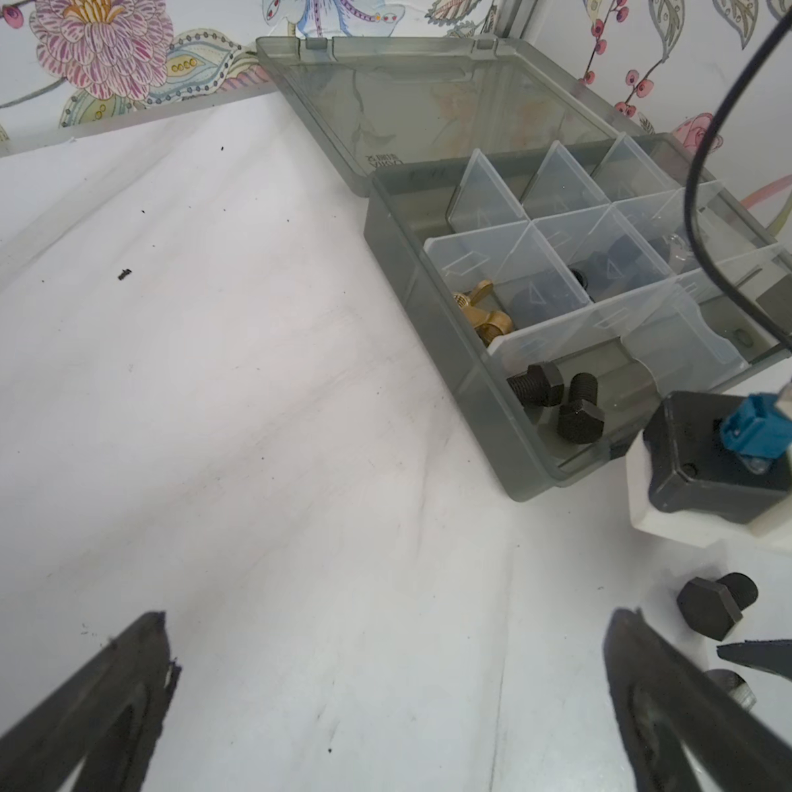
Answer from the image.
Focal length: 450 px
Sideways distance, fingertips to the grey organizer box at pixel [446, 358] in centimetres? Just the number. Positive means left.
-3.2

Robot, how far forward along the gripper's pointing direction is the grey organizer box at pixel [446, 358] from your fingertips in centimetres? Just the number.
16.6

